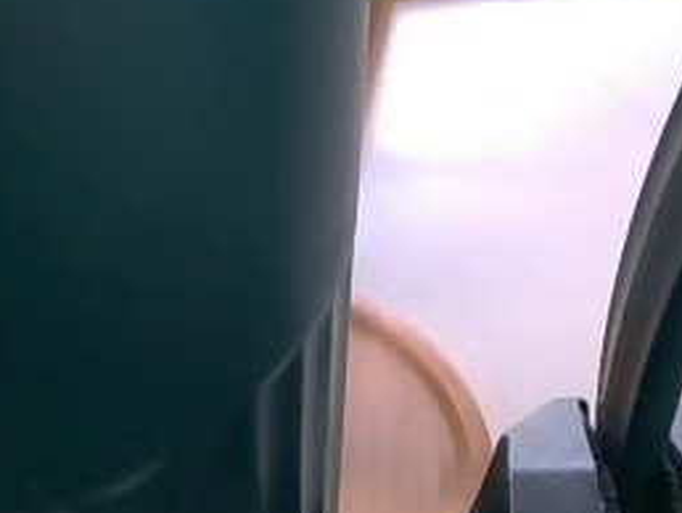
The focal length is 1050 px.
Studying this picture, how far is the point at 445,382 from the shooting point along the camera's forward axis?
27.4cm

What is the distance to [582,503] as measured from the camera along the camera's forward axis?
2.77 inches

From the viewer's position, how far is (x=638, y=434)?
2.98 inches

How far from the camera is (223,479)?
73 millimetres

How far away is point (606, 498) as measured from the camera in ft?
0.23

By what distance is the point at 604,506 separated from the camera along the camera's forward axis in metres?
0.07
